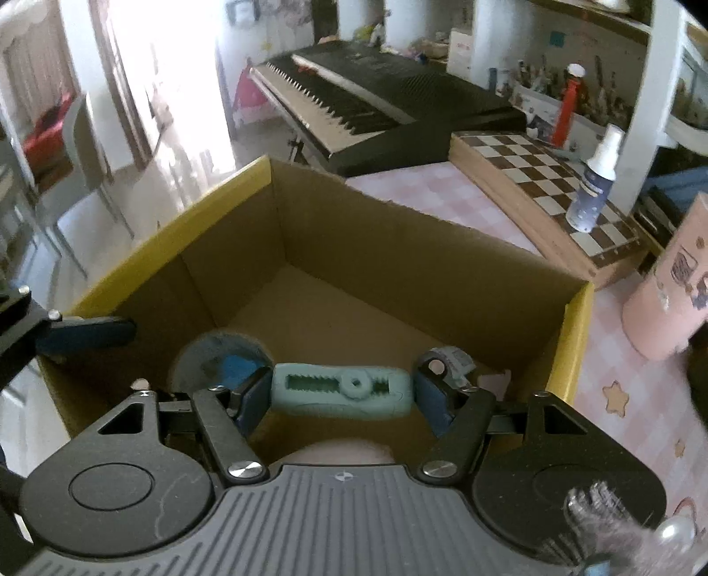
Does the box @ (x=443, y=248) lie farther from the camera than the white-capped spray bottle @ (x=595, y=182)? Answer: No.
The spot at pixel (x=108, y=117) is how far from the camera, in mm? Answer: Estimated at 1731 millimetres.
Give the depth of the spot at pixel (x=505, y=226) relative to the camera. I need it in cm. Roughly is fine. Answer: Looks like 35 centimetres.
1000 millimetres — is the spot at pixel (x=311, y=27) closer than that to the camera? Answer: No.
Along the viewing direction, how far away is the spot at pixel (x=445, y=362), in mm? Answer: Its depth is about 201 millimetres.
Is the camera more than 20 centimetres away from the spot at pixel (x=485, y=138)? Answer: Yes.
